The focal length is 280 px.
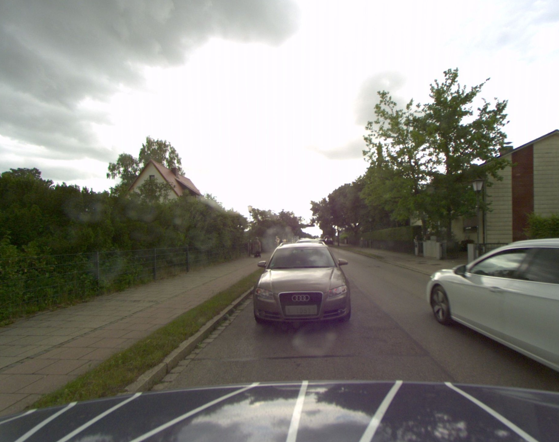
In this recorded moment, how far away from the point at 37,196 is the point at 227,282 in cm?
556

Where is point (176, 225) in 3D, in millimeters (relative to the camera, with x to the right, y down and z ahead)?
(-4660, 249, 13492)

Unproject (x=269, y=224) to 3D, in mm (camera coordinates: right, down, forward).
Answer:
(-861, 540, 31167)

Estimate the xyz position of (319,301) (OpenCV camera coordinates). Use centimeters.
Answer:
(65, 126, 420)

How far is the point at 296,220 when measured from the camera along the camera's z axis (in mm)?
62305

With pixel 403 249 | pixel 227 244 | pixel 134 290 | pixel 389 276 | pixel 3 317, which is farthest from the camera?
pixel 403 249

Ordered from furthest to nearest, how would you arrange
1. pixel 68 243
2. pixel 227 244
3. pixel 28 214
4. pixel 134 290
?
pixel 227 244, pixel 134 290, pixel 28 214, pixel 68 243

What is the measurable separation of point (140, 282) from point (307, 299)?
6.59m

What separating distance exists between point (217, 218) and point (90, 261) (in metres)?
9.34

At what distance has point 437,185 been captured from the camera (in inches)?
795

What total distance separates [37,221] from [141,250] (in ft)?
9.28

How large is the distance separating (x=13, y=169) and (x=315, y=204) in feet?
152

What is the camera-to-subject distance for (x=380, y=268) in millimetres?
13884

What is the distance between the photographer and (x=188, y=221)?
1416 centimetres

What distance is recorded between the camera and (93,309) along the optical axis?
636 cm

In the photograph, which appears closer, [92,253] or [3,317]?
[3,317]

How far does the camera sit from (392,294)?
7555 millimetres

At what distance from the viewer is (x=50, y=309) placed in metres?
5.94

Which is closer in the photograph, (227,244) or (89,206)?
(89,206)

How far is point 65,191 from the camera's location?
766 centimetres

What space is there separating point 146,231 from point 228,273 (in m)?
4.00

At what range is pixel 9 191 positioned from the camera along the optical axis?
7.83m
